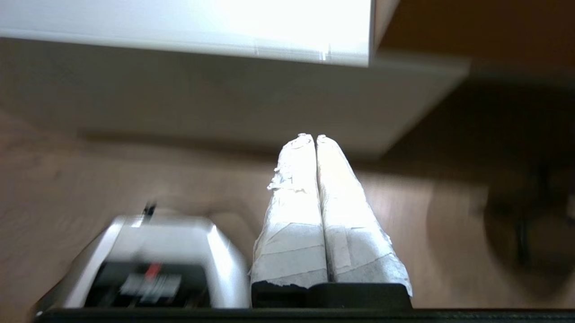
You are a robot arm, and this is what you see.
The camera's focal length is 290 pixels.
Guess how far the spot at pixel (334, 28) is from the lens.
=> Around 445 mm
In this picture, how far from the camera is the spot at pixel (201, 227)?
=> Around 712 mm
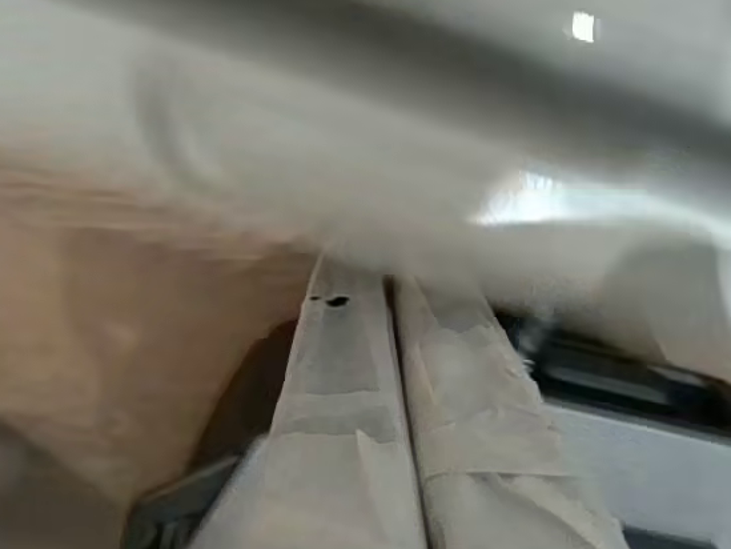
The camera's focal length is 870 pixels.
Guess how far the spot at pixel (99, 515) is from the lens.
=> Around 986 mm
In this picture, how far from the camera is the spot at pixel (0, 253)?
=> Around 814 mm
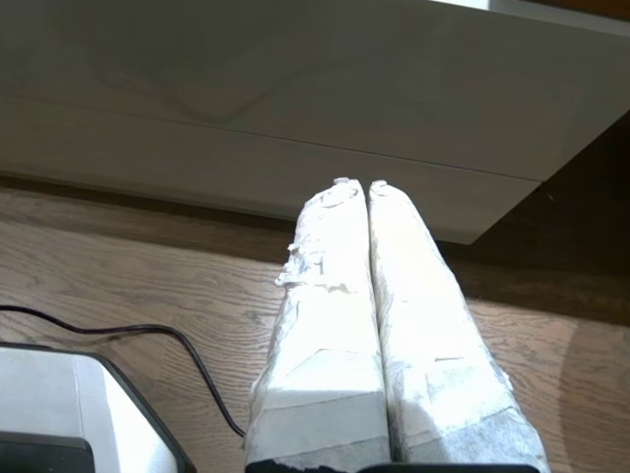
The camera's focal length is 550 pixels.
Guess how far the spot at pixel (116, 9) is from the lens.
=> Around 448 mm
In this picture, how far from the camera is the spot at pixel (558, 17)?
=> Around 387 mm
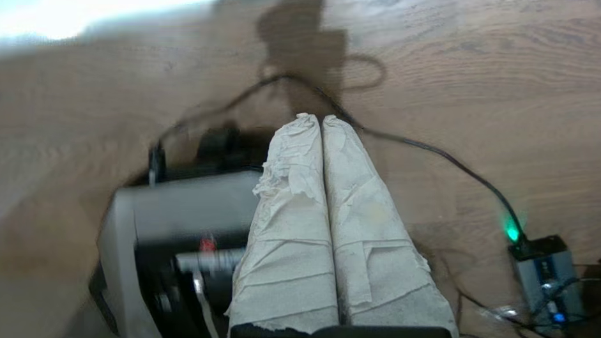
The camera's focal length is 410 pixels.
Guess how far the spot at pixel (153, 137) is from the lens.
=> Around 865 mm
In this picture, how far from the camera is the spot at pixel (51, 285)?
=> Around 1095 mm
